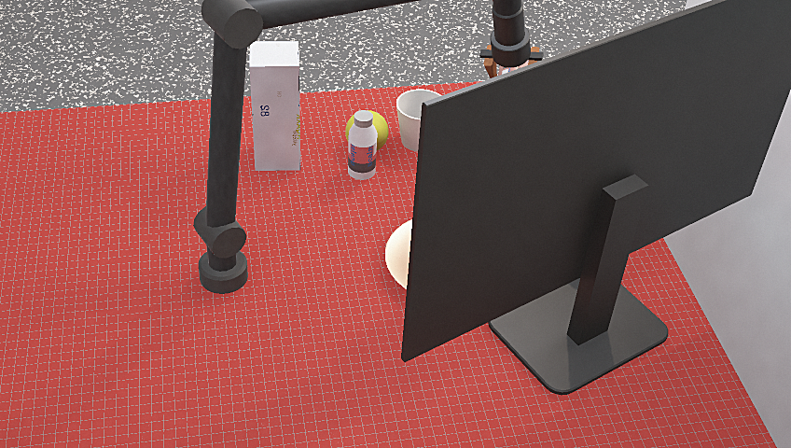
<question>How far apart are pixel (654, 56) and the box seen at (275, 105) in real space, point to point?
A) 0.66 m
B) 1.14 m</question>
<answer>A)</answer>
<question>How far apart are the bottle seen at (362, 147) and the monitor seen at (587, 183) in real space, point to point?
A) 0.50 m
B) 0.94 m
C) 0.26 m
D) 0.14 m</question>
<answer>A)</answer>
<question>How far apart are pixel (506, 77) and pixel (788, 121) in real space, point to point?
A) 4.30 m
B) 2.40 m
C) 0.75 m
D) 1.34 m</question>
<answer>C)</answer>
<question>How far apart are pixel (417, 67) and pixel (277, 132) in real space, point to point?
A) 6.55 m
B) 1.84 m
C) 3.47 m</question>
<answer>B)</answer>
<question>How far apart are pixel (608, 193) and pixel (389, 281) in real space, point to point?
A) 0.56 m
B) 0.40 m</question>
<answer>B)</answer>
